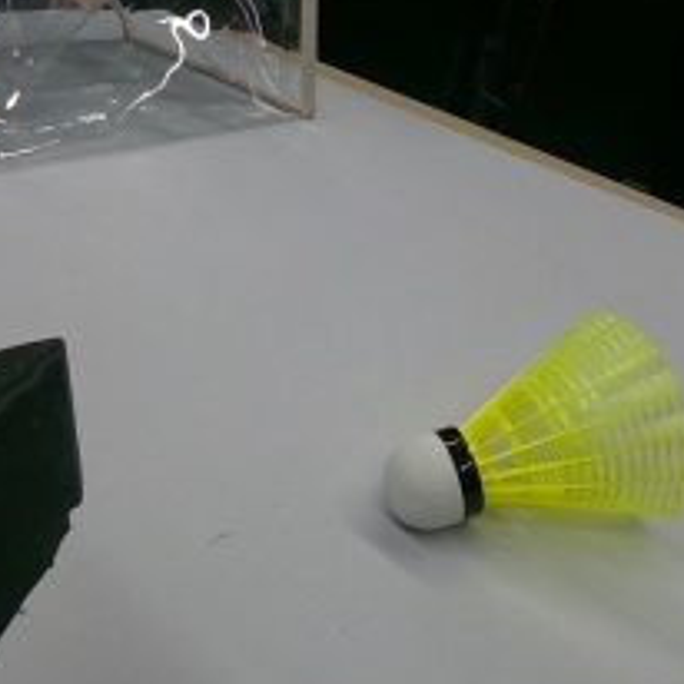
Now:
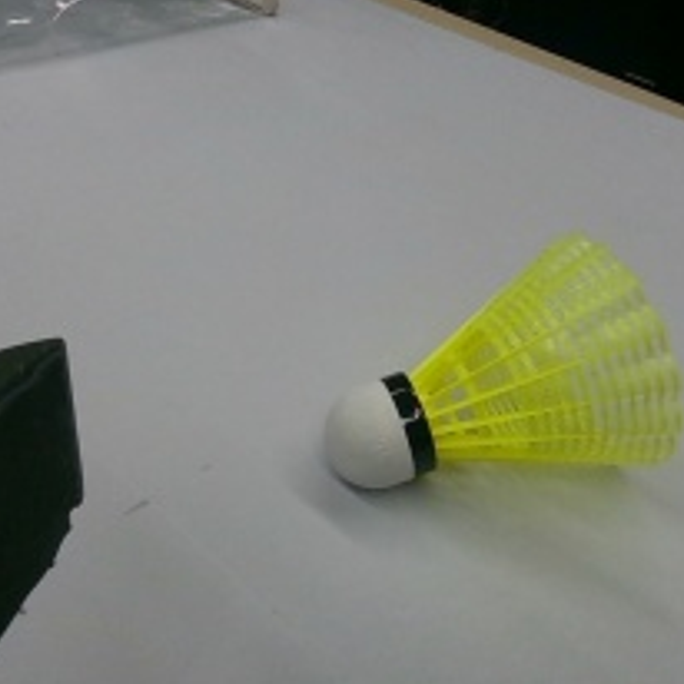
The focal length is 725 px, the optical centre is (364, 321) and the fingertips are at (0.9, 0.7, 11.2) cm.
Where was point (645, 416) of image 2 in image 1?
[667, 467]
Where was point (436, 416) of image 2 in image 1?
[484, 464]
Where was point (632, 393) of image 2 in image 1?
[655, 446]
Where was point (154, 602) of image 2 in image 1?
[234, 621]
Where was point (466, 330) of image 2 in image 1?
[508, 390]
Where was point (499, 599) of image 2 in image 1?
[540, 630]
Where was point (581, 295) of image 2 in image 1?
[609, 361]
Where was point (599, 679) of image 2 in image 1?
out of view
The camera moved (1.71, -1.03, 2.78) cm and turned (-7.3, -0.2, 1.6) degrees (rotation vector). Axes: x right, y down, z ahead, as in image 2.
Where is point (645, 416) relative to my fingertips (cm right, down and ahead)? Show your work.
In image 1: (667, 467)
Lens distortion: small
Corrected for the turn = (667, 467) rotated by (7.3, 0.2, -1.6) degrees = (668, 365)
Shift in y = 365 - 416 = -51 px
Pixels from centre = 365 - 321 = 44 px
Depth = (focal length · move down - pixels from centre · move ahead) / shift = (725 · (-1.03) - 44 · 2.78) / (-51) = (-746.75 - 122.32) / (-51) = -869.07 / (-51) = 17.0 cm
Right of the camera = (x - centre x) · depth / focal length = (645 - 364) · 17.0 / 725 = 6.6 cm
Down from the camera = (y - centre y) · depth / focal length = (416 - 321) · 17.0 / 725 = 2.2 cm
From the fingertips = (right, down, depth) - fingertips = (6.6, 2.2, 17.0) - (0.9, 0.7, 11.2) = (5.7, 1.5, 5.8) cm
Between the fingers? no
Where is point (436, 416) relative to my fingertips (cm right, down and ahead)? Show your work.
In image 1: (484, 464)
Lens distortion: small
Corrected for the turn = (484, 464) rotated by (7.3, 0.2, -1.6) degrees = (487, 367)
Shift in x = 487 - 436 = 51 px
Pixels from centre = 487 - 364 = 123 px
Depth = (focal length · move right - pixels from centre · move ahead) / shift = (725 · 1.71 - 123 · 2.78) / 51 = (1239.75 - 341.94) / 51 = 897.81 / 51 = 17.6 cm
Right of the camera = (x - centre x) · depth / focal length = (436 - 364) · 17.6 / 725 = 1.7 cm
Down from the camera = (y - centre y) · depth / focal length = (416 - 321) · 17.6 / 725 = 2.3 cm
From the fingertips = (right, down, depth) - fingertips = (1.7, 2.3, 17.6) - (0.9, 0.7, 11.2) = (0.8, 1.6, 6.4) cm
Between the fingers? no
